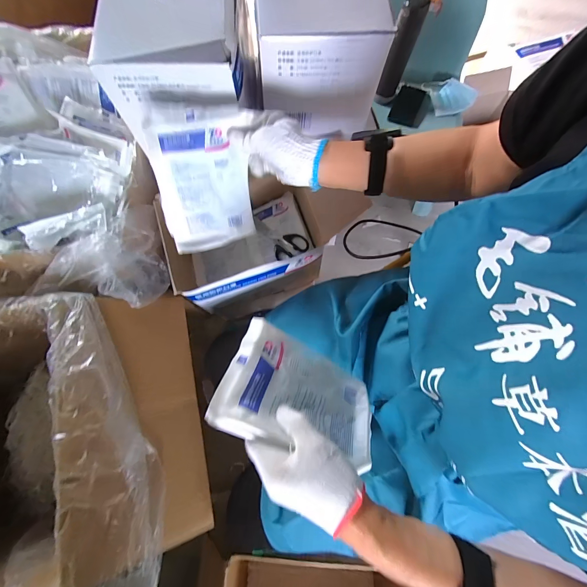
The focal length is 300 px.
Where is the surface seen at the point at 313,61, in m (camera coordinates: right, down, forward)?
(0.030, -0.346, 0.446)

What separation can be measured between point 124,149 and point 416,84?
93.0cm

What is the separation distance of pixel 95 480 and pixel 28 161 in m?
0.524

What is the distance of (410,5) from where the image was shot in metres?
0.711

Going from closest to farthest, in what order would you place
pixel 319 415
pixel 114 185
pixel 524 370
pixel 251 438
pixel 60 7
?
pixel 524 370
pixel 251 438
pixel 319 415
pixel 114 185
pixel 60 7

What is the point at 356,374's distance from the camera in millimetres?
419

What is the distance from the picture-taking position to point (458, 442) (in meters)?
0.239

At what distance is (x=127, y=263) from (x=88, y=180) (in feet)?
0.500

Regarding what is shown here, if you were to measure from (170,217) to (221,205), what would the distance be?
0.080m

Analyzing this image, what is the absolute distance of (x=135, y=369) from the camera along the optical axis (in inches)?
19.77

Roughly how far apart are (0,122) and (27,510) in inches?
38.17

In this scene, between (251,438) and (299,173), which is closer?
(251,438)

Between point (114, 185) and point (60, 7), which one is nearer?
point (114, 185)

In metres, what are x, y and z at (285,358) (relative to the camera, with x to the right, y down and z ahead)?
(-0.010, 0.079, 0.361)

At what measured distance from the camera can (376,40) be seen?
428 mm

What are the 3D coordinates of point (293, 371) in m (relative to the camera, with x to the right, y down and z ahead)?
(0.000, 0.093, 0.356)

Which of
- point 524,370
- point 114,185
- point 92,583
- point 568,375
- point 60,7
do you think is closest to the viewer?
point 568,375

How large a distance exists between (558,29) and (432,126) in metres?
1.342

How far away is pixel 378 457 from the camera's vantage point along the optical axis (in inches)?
17.15

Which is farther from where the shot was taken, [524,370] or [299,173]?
[299,173]

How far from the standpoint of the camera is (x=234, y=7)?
0.428 meters

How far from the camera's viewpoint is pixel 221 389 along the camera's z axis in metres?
0.311

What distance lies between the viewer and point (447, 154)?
1.183 ft
